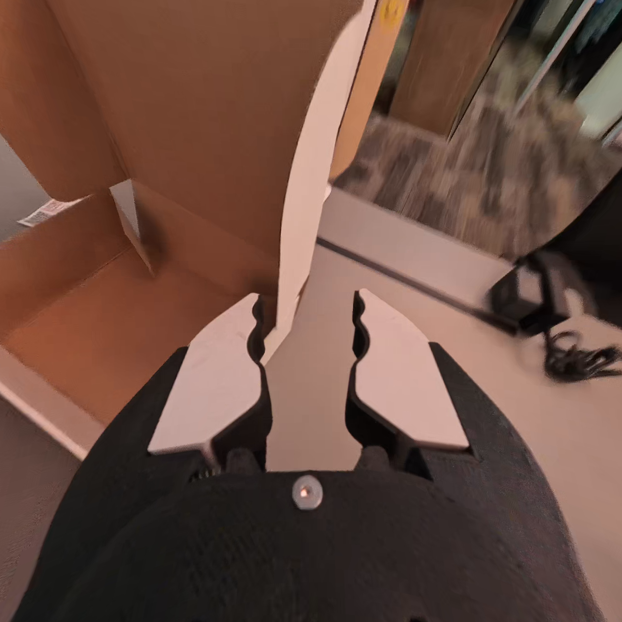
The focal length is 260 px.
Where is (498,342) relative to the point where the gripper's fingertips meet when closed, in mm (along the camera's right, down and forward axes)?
(320, 61, 299)

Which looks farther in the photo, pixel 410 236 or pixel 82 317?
pixel 410 236

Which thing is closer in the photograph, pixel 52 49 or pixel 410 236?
pixel 52 49

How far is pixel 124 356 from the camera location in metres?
0.347

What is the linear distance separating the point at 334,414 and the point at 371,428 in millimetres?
300

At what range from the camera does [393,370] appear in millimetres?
82

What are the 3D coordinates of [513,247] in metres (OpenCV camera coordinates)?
(1.314, -0.411, 1.695)

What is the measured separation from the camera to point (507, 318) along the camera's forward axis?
1.534 feet

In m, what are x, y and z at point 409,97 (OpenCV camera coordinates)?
(0.824, -1.781, 2.179)

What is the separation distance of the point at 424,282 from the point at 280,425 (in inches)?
14.08

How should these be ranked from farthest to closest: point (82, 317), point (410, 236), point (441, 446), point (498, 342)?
point (410, 236), point (498, 342), point (82, 317), point (441, 446)

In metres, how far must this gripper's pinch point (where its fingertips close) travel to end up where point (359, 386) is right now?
0.076

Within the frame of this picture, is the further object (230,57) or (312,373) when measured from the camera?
(312,373)

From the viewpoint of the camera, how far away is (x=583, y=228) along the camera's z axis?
0.742m

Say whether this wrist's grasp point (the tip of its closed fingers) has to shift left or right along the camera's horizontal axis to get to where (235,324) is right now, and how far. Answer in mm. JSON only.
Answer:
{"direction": "left", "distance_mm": 29}

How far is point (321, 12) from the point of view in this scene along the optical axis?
0.491 feet

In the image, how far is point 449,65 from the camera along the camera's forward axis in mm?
1935

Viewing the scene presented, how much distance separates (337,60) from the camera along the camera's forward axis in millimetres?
134

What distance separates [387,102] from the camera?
8.275ft

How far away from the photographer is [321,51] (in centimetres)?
16.2

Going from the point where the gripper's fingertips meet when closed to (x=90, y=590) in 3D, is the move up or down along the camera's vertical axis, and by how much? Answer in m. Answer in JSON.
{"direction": "down", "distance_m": 0.050}

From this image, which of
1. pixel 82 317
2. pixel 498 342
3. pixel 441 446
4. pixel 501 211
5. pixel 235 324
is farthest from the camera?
pixel 501 211

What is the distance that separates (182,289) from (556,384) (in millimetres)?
613

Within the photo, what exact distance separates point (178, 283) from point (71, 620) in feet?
1.394

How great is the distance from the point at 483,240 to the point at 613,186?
1.078 metres

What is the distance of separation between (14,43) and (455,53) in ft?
8.703

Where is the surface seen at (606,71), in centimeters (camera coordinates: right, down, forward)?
(331.1, -268.3, 292.6)
